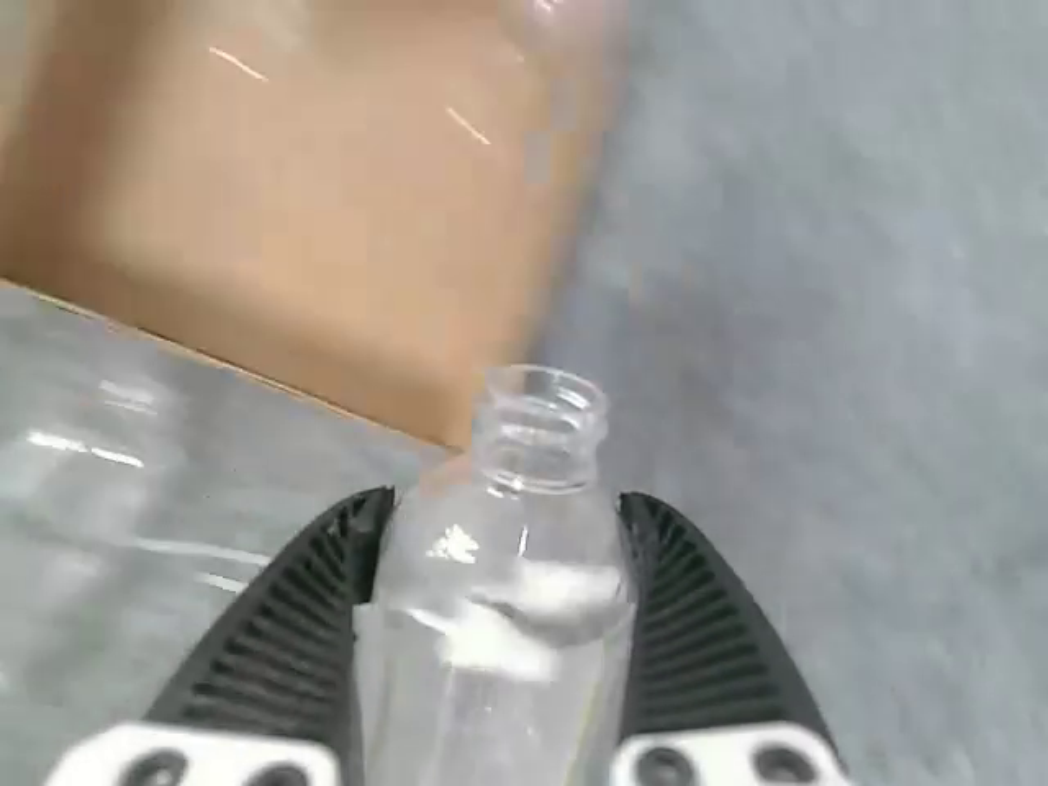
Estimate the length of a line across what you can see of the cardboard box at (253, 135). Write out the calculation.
True size ≈ 19.3 cm
Edge pixels: (28, 63), (567, 237)
Apparent size = sqrt((567 - 28)^2 + (237 - 63)^2) = 566 px
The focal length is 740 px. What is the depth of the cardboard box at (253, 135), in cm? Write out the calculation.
Depth = focal length * true size / apparent size = 740 * 19.3 / 566 = 25.2 cm
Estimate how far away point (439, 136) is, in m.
0.28
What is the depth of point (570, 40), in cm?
29.5
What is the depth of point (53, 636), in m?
0.24
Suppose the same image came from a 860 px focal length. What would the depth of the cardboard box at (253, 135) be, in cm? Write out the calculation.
Depth = focal length * true size / apparent size = 860 * 19.3 / 566 = 29.3 cm
